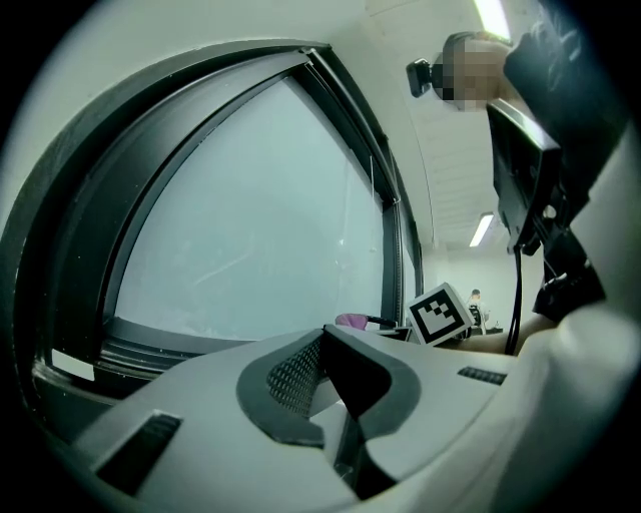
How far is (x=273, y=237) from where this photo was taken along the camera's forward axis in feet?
0.824

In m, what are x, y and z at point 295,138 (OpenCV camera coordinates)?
(-0.064, -0.288, 0.312)

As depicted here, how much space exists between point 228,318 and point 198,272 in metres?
0.072

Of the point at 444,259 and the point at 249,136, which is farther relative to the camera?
the point at 444,259

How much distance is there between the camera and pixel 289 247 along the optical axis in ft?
0.914

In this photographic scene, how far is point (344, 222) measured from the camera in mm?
455

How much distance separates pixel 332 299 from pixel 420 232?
9.015 ft

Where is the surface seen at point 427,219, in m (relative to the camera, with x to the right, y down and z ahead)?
(1.665, -0.581, 2.083)

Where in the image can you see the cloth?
(353, 322)

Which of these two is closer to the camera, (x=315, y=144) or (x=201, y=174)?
(x=201, y=174)

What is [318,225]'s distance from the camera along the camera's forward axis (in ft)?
1.169

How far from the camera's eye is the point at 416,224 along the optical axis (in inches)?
88.43

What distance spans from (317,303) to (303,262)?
0.323 feet

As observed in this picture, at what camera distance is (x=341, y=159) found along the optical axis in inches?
19.11

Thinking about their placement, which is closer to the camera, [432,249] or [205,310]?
[205,310]

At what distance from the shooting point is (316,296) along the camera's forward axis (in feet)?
1.064

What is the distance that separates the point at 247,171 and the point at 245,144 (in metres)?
0.056

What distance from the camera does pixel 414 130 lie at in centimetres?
99.1
